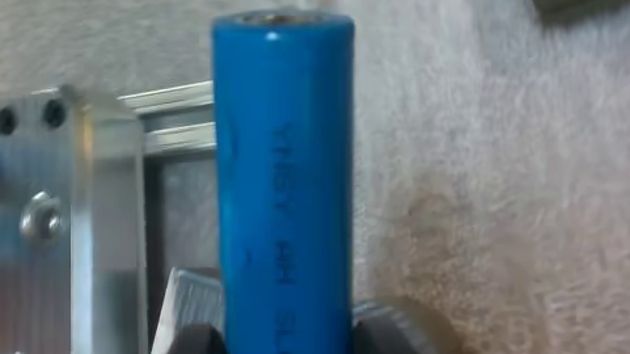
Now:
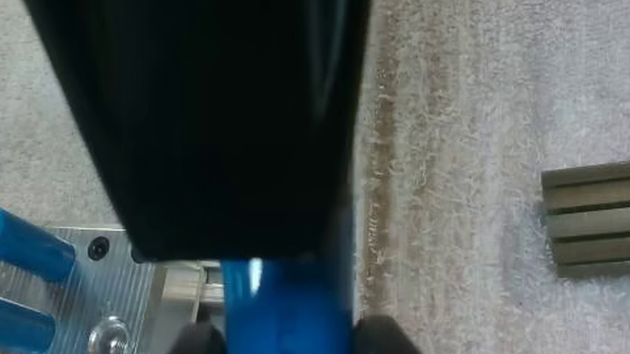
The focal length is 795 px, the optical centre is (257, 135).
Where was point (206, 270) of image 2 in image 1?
[143, 119]
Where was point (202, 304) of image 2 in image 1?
[146, 157]
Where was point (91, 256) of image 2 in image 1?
[2, 131]
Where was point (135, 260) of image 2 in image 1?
[50, 124]
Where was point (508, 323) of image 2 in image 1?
[494, 97]
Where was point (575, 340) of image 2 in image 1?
[576, 97]
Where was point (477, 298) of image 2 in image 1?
[454, 76]
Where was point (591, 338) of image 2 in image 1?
[595, 91]
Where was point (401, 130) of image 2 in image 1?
out of view
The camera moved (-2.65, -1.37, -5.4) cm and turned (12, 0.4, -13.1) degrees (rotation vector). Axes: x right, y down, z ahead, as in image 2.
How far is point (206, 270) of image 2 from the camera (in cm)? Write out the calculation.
Same point in image 1: (143, 119)
Lens distortion: small
With the camera's turn undone = (143, 119) rotated by (-12, -0.4, 13.1) degrees = (123, 259)
Disparity in x = 123 - 206 = -83 px
Pixels from centre = 123 - 257 = -134 px
Depth = (focal length * move right - pixels from centre * move ahead) / disparity = (795 * (-2.65) - (-134) * (-5.4)) / (-83) = (-2106.75 - 723.6) / (-83) = -2830.35 / (-83) = 34.1 cm
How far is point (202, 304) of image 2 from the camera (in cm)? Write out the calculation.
Same point in image 1: (146, 157)
Lens distortion: small
With the camera's turn undone = (146, 157) rotated by (-12, -0.4, 13.1) degrees = (116, 298)
Disparity in x = 116 - 202 = -86 px
Pixels from centre = 116 - 257 = -141 px
Depth = (focal length * move right - pixels from centre * move ahead) / disparity = (795 * (-2.65) - (-141) * (-5.4)) / (-86) = (-2106.75 - 761.4) / (-86) = -2868.15 / (-86) = 33.4 cm
